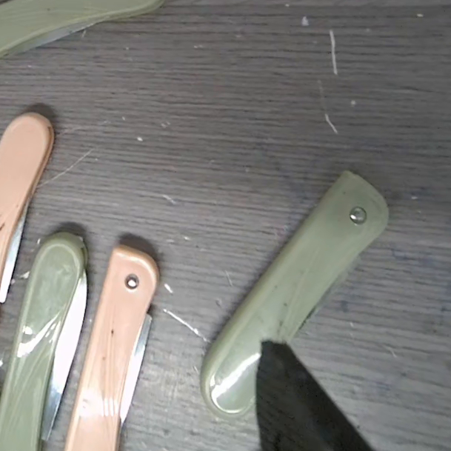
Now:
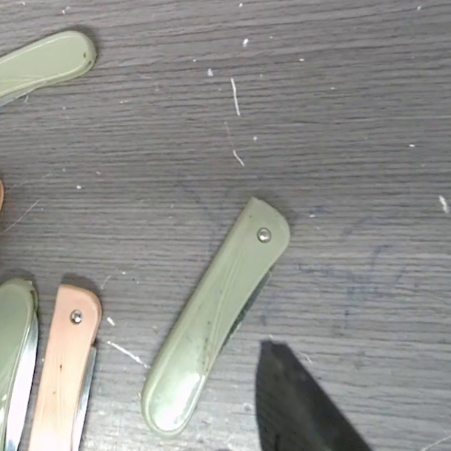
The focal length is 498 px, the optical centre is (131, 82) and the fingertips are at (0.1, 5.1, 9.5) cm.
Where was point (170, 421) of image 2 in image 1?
[231, 399]
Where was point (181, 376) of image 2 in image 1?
[248, 356]
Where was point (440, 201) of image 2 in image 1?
out of view
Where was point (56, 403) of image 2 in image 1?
[105, 369]
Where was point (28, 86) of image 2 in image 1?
[88, 19]
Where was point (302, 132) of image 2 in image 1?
[411, 100]
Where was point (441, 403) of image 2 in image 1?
out of view
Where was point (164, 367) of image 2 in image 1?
[229, 345]
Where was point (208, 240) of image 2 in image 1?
[288, 213]
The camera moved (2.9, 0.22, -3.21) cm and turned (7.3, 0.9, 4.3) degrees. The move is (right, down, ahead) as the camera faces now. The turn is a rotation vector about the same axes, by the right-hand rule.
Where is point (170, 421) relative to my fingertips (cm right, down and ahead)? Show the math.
Match in image 1: (231, 399)
Lens distortion: small
With the camera's turn undone = (231, 399) rotated by (-7.3, -0.9, -4.3) degrees = (260, 486)
Disparity in x = 260 - 170 = 90 px
Pixels from centre = 260 - 131 = 129 px
Depth = (focal length * move right - pixels from centre * move ahead) / disparity = (498 * 2.9 - 129 * (-3.21)) / 90 = (1444.2 - (-414.09)) / 90 = 1858.29 / 90 = 20.6 cm
Right of the camera: about 1.7 cm
Down from the camera: about 13.1 cm
From the fingertips = (right, down, depth) - fingertips = (1.7, 13.1, 20.6) - (0.1, 5.1, 9.5) = (1.6, 8.0, 11.1) cm
Is that point where the fingertips would close? no
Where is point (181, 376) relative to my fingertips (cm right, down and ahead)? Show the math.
Match in image 1: (248, 356)
Lens distortion: small
With the camera's turn undone = (248, 356) rotated by (-7.3, -0.9, -4.3) degrees = (273, 434)
Disparity in x = 273 - 181 = 92 px
Pixels from centre = 273 - 131 = 142 px
Depth = (focal length * move right - pixels from centre * move ahead) / disparity = (498 * 2.9 - 142 * (-3.21)) / 92 = (1444.2 - (-455.82)) / 92 = 1900.02 / 92 = 20.7 cm
Right of the camera: about 2.1 cm
Down from the camera: about 11.4 cm
From the fingertips = (right, down, depth) - fingertips = (2.1, 11.4, 20.7) - (0.1, 5.1, 9.5) = (2.0, 6.3, 11.2) cm
Is that point where the fingertips would close? no
